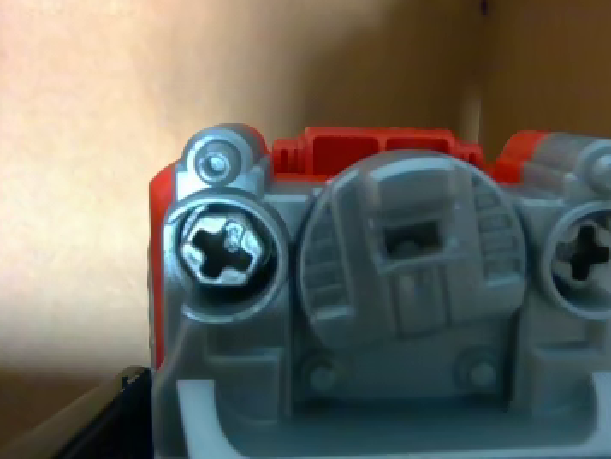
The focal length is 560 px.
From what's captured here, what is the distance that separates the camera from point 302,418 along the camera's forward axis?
0.241ft

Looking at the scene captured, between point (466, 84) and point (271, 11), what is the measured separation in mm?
67

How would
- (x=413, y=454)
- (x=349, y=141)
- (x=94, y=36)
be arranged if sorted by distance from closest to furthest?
(x=413, y=454) < (x=349, y=141) < (x=94, y=36)

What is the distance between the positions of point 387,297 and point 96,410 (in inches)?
1.72

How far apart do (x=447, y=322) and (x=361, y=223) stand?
0.056 feet

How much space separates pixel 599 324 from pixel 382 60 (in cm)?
12.6

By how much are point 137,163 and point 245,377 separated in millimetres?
121

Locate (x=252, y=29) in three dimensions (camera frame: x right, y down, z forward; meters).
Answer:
(-0.016, -0.063, 0.175)

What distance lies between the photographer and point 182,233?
72 millimetres

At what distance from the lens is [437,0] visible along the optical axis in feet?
0.575

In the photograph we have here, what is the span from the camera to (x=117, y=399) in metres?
0.084

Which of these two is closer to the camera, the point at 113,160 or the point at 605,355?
the point at 605,355

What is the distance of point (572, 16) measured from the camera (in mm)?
121

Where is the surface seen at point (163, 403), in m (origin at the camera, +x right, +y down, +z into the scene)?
(-0.018, 0.022, 0.073)

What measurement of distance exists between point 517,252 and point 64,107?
0.152 meters

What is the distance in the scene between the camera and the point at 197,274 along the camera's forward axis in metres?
0.072

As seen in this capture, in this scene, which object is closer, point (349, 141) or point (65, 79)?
point (349, 141)

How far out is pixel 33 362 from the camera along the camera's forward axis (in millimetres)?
181

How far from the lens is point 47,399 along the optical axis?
182mm

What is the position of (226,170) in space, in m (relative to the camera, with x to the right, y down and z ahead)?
(-0.010, -0.008, 0.073)

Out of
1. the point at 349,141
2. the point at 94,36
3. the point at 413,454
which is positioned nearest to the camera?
the point at 413,454

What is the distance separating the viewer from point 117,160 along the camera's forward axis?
0.581ft

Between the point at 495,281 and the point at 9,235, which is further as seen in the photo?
the point at 9,235
